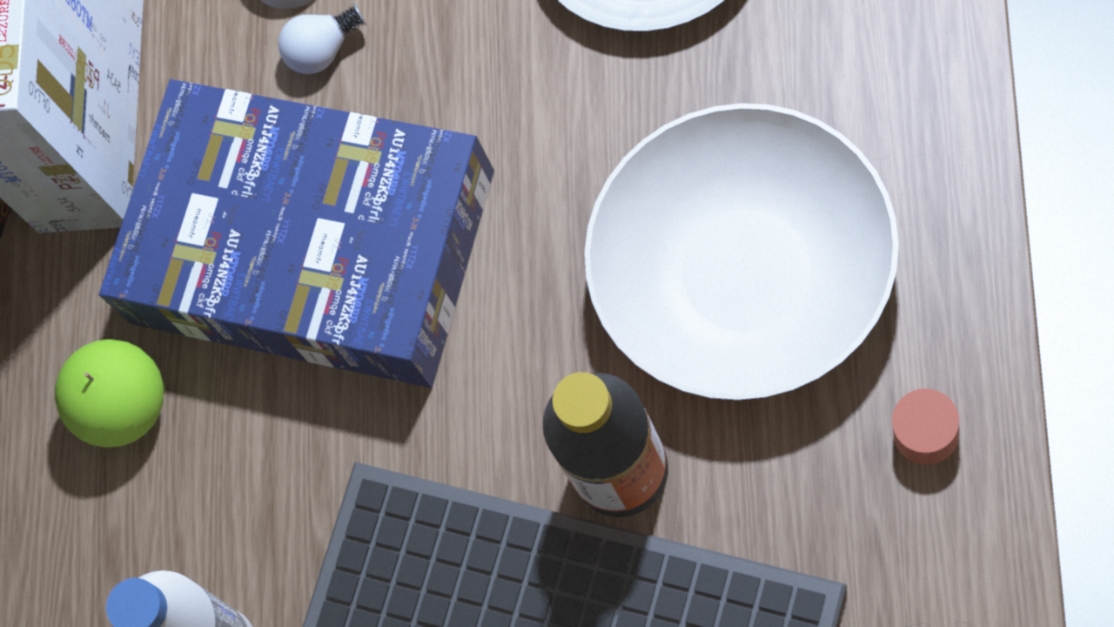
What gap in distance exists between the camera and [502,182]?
4.790ft

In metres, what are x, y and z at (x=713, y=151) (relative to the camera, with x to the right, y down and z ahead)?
(0.094, -0.097, 1.421)

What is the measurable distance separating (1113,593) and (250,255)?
2.799 feet

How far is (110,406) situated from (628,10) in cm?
40.1

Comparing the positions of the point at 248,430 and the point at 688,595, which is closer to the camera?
the point at 688,595

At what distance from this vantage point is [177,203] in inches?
56.23

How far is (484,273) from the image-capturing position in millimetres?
1443

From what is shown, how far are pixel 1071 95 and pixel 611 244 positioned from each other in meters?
0.785

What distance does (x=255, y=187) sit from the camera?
56.02 inches

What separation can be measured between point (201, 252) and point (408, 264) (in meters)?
0.129

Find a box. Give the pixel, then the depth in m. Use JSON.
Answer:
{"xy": [299, 232], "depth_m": 1.409}

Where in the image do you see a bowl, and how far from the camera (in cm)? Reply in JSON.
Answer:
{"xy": [741, 251], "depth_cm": 141.5}

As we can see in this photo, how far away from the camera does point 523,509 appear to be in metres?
1.377

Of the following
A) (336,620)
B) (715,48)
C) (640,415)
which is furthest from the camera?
(715,48)

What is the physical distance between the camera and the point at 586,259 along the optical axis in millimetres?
1389

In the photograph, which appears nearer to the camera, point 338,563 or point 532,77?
point 338,563

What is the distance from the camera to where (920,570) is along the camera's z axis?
1.341 m

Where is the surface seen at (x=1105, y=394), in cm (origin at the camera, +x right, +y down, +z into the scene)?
(45.8, 6.7, 196.6)

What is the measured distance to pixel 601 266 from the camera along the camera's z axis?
1397 millimetres
